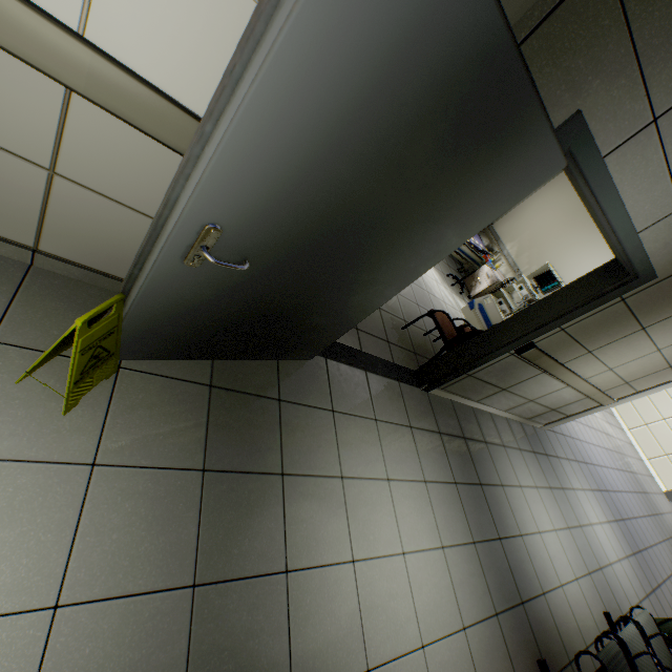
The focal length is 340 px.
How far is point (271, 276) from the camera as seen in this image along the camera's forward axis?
157 cm

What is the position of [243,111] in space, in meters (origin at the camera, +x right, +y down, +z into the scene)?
(-0.25, -0.60, 0.89)

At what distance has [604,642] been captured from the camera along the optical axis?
11.9ft

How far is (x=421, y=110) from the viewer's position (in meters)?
1.07

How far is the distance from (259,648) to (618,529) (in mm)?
7055

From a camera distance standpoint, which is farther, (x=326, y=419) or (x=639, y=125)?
(x=326, y=419)

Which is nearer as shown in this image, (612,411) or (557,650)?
(557,650)

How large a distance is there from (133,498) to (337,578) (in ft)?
4.09

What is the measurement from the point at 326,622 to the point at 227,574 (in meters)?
0.64

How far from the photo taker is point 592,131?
5.20ft

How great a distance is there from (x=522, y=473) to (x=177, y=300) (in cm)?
472

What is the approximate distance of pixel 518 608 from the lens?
2.95 m

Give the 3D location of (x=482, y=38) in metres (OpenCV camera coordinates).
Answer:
(0.41, -0.83, 0.94)

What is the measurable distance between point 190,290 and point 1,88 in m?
0.90

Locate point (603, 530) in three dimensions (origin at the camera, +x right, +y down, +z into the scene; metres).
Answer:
(4.22, 3.08, 5.30)

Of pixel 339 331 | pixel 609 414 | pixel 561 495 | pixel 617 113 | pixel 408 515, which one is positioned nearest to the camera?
pixel 617 113

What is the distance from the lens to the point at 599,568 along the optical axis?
4.48m

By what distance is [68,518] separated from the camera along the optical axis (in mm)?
1359

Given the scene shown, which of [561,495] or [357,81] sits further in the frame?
[561,495]

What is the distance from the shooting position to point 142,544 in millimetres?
1471

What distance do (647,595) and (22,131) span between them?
8534 mm

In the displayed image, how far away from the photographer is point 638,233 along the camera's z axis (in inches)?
86.4

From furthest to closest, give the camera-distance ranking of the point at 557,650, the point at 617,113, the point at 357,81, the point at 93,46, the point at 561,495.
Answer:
the point at 561,495
the point at 557,650
the point at 617,113
the point at 93,46
the point at 357,81
